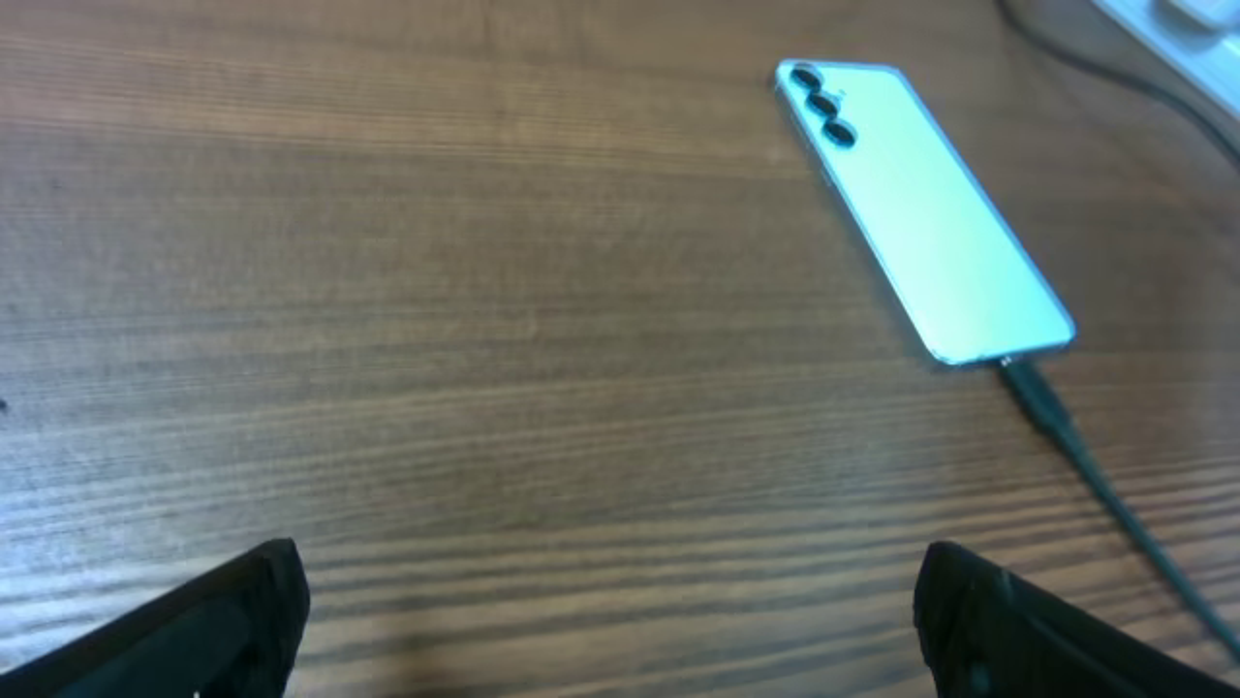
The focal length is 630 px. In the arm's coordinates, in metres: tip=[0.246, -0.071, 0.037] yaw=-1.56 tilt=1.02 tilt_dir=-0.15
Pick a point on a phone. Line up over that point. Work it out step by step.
Phone: at (979, 301)
Going straight down, the gripper lands at: (556, 621)
Offset right in the picture ≈ 0.145 m
Offset up in the picture ≈ 0.110 m
Picture right, in the arm's axes = (cos(yaw), sin(yaw)) = (cos(-1.56), sin(-1.56)) = (0.011, -1.000)
Picture up, in the arm's axes = (-sin(yaw), cos(yaw)) = (1.000, 0.011)
Move = offset right * picture right + offset up * picture up = 0.145 * (0.011, -1.000) + 0.110 * (1.000, 0.011) = (0.112, -0.144) m
Goal = tip + move = (0.246, -0.071) + (0.112, -0.144) = (0.358, -0.215) m
Distance to move = sqrt(0.112^2 + (-0.144)^2) = 0.182 m
Lined up before the move (within 0.02 m)? 0.182 >= 0.02, so no
